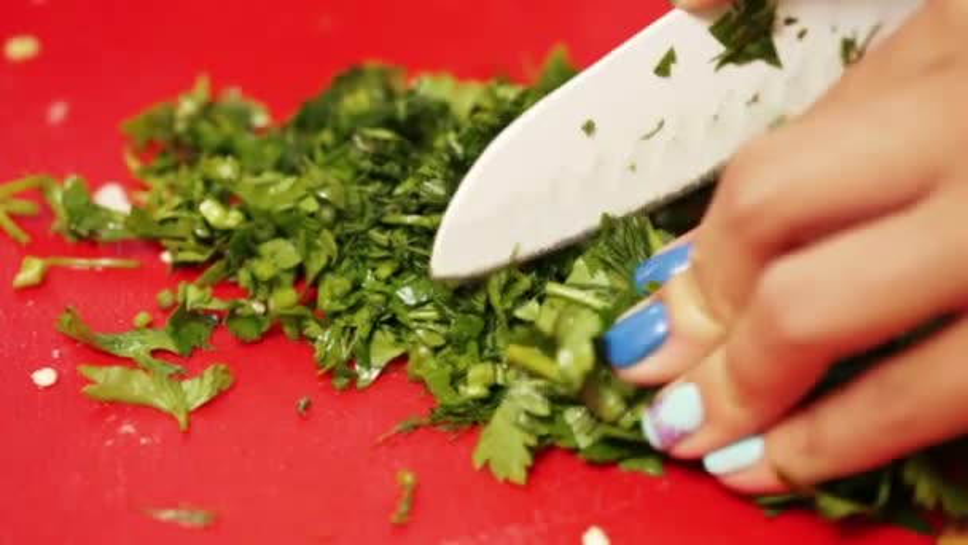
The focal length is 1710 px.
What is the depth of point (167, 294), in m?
0.35
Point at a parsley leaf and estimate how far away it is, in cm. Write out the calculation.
Location: (156, 388)
Endpoints: (85, 386), (228, 388)
Size in pixels = √((228 - 85)² + (388 - 386)²) = 143 px
Real size ≈ 2.8 cm
Distance from the camera = focal length · real size / size in pixels = 1710 · 2.8 / 143 = 33.5 cm
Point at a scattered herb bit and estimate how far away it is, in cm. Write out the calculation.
Location: (145, 338)
Endpoints: (58, 330), (207, 340)
Size in pixels = √((207 - 58)² + (340 - 330)²) = 149 px
Real size ≈ 3.0 cm
Distance from the camera = focal length · real size / size in pixels = 1710 · 3.0 / 149 = 34.4 cm
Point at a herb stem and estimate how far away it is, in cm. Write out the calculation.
Location: (91, 263)
Endpoints: (43, 258), (140, 265)
Size in pixels = √((140 - 43)² + (265 - 258)²) = 97 px
Real size ≈ 2.1 cm
Distance from the camera = focal length · real size / size in pixels = 1710 · 2.1 / 97 = 37.0 cm
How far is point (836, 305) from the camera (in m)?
0.28
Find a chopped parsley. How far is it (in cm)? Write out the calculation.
Location: (43, 265)
Endpoints: (13, 278), (139, 262)
Size in pixels = √((139 - 13)² + (278 - 262)²) = 127 px
Real size ≈ 2.7 cm
Distance from the camera = focal length · real size / size in pixels = 1710 · 2.7 / 127 = 36.4 cm
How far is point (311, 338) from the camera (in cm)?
34.7
